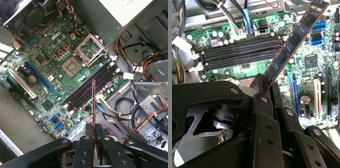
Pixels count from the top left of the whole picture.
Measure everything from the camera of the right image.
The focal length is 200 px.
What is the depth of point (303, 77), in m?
0.36
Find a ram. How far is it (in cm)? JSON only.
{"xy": [295, 41], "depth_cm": 14.1}
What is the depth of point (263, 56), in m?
0.33
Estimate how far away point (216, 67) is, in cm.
34.4
